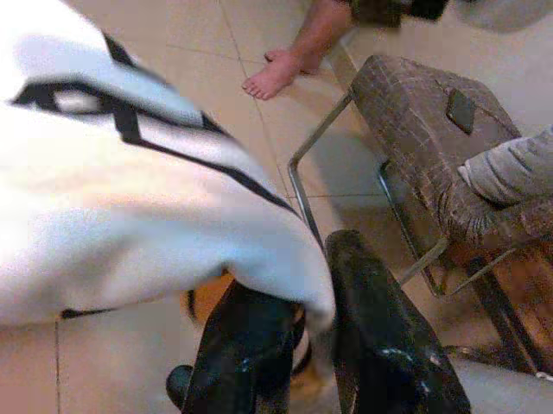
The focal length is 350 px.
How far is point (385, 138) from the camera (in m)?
0.744
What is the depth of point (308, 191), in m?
1.002
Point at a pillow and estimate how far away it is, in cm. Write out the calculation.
Location: (511, 172)
Edges: (503, 143), (524, 199)
Size in pixels = √((524 - 503)² + (199 - 143)²) = 60 px
Physical size ≈ 11.3 cm
Distance from the camera = focal length · physical size / size in pixels = 350 · 11.3 / 60 = 65.9 cm
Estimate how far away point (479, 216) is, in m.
0.646
